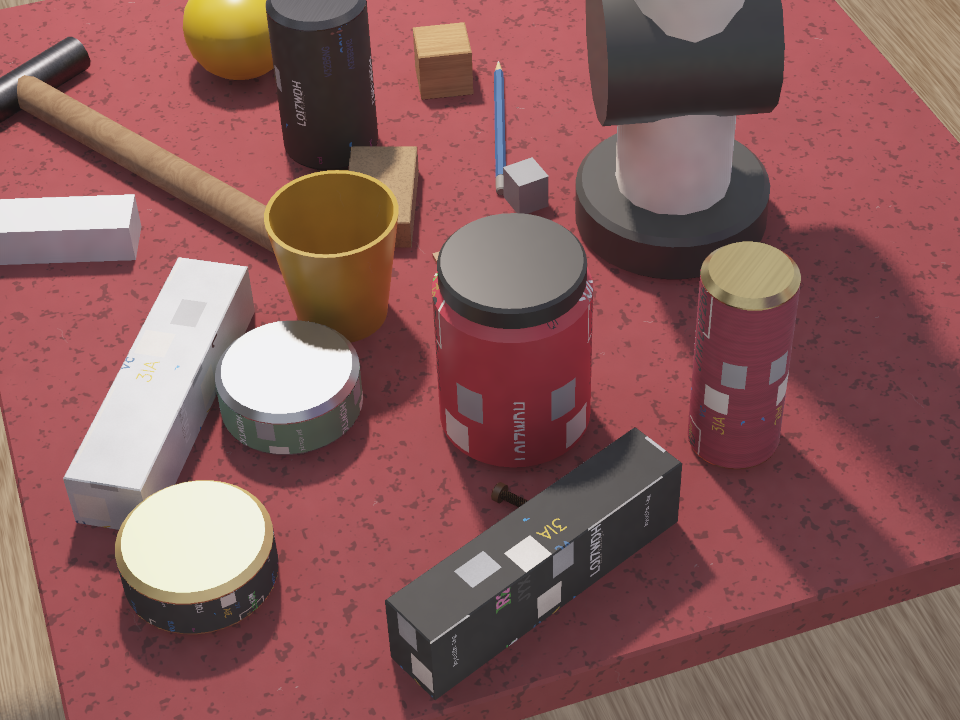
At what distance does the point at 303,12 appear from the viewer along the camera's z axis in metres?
1.145

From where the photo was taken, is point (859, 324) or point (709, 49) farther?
point (859, 324)

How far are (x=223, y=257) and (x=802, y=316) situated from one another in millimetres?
375

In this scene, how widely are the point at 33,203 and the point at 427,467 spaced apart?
1.109 feet

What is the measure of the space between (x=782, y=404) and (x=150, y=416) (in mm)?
357

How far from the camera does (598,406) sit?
105.9 cm

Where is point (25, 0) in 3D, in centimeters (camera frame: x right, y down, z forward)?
(-70.9, -56.1, 277.2)

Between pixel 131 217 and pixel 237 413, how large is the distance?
0.202m

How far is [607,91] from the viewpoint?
1042mm

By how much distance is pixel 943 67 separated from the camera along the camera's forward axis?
2581 mm

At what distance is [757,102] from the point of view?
1.061 meters

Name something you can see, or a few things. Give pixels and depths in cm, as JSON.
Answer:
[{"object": "can", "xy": [323, 79], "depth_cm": 116.5}, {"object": "hammer", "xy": [121, 141], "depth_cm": 121.4}]

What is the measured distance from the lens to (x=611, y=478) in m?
0.952

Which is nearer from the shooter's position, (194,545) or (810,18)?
(194,545)

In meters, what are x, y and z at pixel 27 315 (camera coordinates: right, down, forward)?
(-0.288, -0.028, 1.129)

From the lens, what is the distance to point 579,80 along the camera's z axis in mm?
1289

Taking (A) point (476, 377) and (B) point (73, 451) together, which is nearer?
(A) point (476, 377)

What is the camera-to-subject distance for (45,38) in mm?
1346
